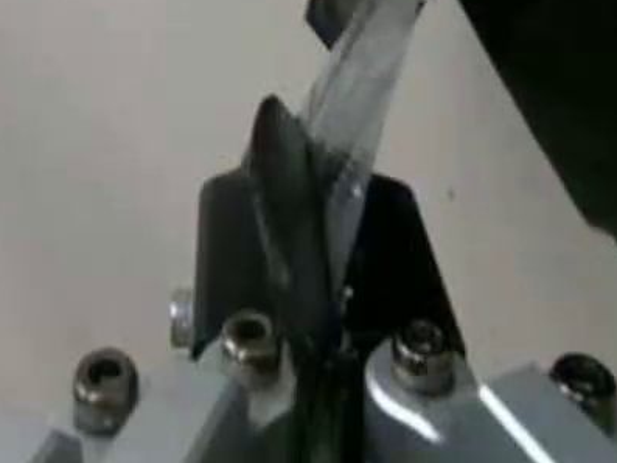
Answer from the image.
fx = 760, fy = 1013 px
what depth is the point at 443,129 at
around 40.9 cm
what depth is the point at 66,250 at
around 76.6 cm
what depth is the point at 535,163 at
around 38.5 cm
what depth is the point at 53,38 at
around 61.8 cm
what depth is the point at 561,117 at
around 32.8 cm
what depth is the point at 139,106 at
around 57.7 cm
